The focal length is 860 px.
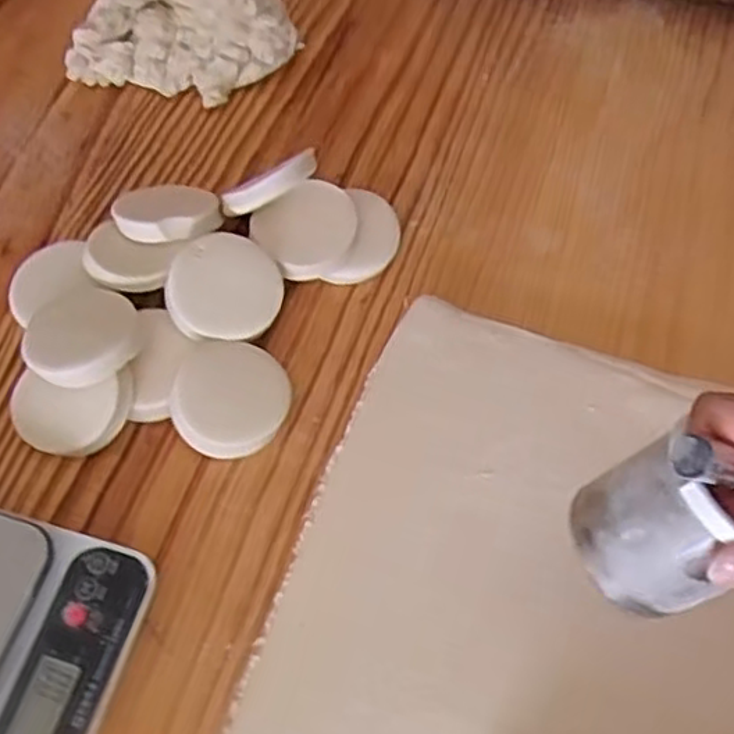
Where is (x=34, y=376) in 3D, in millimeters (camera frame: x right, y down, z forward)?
(-205, 6, 529)

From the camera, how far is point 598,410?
21.60 inches

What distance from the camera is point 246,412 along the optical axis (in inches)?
21.32

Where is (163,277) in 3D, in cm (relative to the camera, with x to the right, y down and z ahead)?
(-13.2, -5.8, 56.0)

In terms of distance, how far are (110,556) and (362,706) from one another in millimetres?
163

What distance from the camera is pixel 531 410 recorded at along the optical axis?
1.806ft

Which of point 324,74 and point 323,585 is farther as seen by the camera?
point 324,74

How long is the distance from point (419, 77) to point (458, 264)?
17.6 centimetres

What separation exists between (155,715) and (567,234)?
41.7 centimetres

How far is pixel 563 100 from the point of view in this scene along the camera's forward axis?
685 mm

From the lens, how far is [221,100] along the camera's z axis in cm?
66.2

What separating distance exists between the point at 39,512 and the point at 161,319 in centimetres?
14.2

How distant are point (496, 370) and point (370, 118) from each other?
0.780ft

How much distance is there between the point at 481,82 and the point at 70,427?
418mm

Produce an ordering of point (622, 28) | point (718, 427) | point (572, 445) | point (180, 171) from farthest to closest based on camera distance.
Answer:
point (622, 28) → point (180, 171) → point (572, 445) → point (718, 427)

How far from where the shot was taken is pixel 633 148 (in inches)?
26.11

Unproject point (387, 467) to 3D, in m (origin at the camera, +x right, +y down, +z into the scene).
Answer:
(0.012, 0.062, 0.529)

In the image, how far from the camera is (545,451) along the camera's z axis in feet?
1.764

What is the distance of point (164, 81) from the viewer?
663mm

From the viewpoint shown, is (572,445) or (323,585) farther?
(572,445)

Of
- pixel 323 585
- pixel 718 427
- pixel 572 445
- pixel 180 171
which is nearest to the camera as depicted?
pixel 718 427

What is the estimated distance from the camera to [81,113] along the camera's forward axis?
0.658 metres
